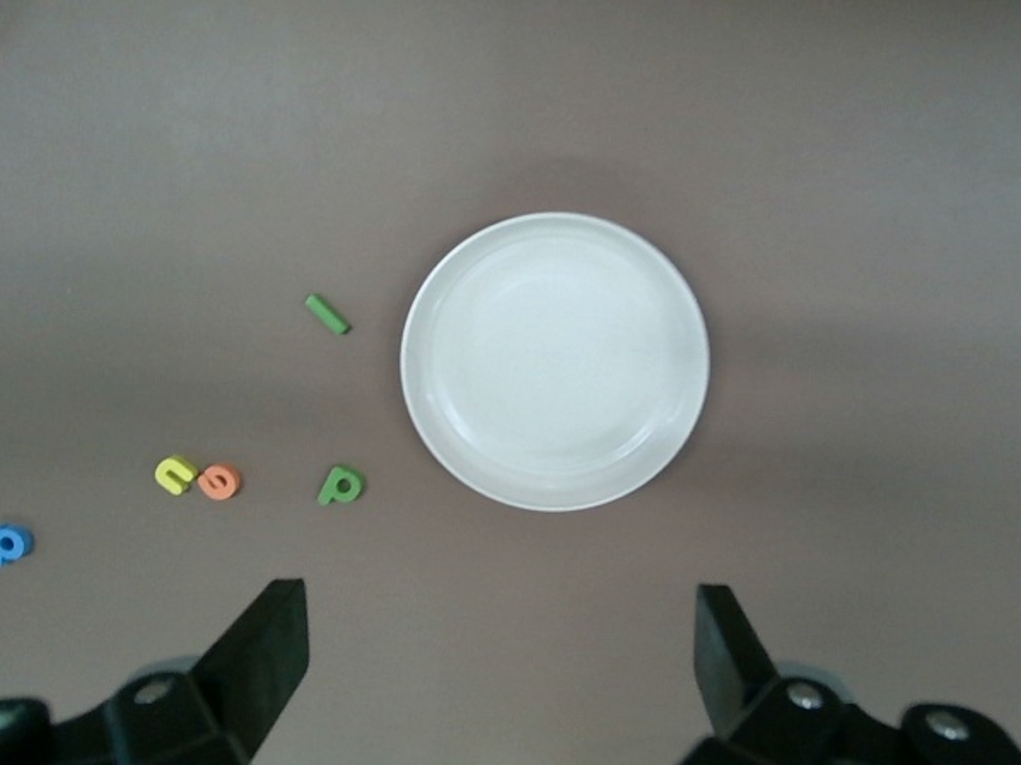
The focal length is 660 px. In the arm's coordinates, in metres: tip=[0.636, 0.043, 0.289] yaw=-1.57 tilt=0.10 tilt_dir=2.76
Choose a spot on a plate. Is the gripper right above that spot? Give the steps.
Plate: at (555, 345)
Spot straight below the gripper: (545, 359)
Offset right in the image ~ 0.007 m
Offset up in the image ~ 0.009 m
Image right, in the arm's axes = (cos(yaw), sin(yaw)) = (cos(-1.57), sin(-1.57)) = (0.001, -1.000)
Image up, in the arm's axes = (-sin(yaw), cos(yaw)) = (1.000, 0.001)
Move = offset right * image right + offset up * image up = 0.007 * (0.001, -1.000) + 0.009 * (1.000, 0.001) = (0.009, -0.007) m
Target = tip + move = (0.636, 0.043) + (0.009, -0.007) = (0.645, 0.036) m
Distance to move = sqrt(0.009**2 + (-0.007)**2) = 0.011 m
Lined up (within 0.02 m)? 0.011 < 0.02, so yes
